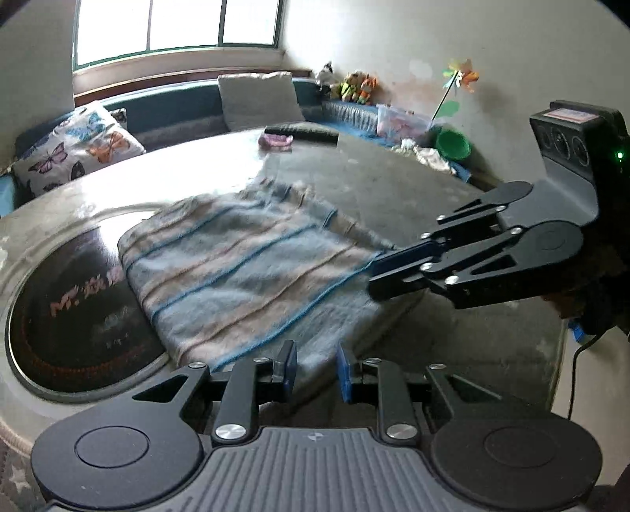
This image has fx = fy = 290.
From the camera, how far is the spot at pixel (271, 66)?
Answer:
Depth: 249.8 centimetres.
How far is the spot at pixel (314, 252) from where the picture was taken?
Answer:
23.4 centimetres.
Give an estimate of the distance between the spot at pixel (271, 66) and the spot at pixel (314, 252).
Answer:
I'd say 319.6 centimetres.
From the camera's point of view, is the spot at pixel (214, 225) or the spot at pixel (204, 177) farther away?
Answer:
The spot at pixel (204, 177) is the farther one.
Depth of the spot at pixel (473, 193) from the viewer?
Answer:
Somewhere near 48.3 centimetres.
